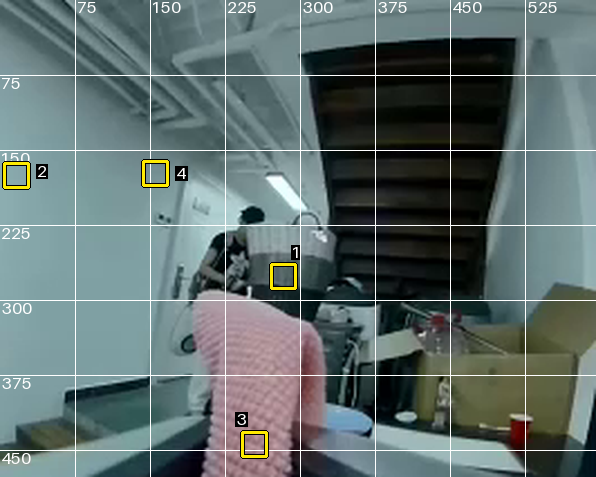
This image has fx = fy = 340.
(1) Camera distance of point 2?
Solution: 5.0 ft
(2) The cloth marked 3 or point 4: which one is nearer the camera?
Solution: the cloth marked 3
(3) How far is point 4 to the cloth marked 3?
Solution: 9.6 ft
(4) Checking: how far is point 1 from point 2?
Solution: 5.3 ft
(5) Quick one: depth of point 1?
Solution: 4.8 ft
